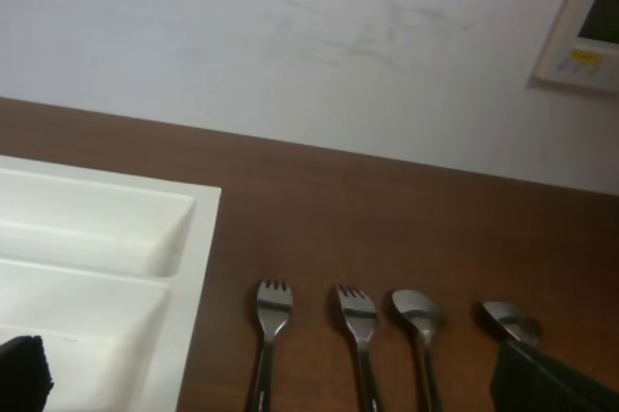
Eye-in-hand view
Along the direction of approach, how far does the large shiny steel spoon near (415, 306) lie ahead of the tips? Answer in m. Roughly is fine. 0.23 m.
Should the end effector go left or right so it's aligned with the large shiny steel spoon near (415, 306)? Right.
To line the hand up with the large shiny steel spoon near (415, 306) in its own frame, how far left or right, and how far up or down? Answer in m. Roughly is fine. 0.12 m to the right; 0.17 m down.
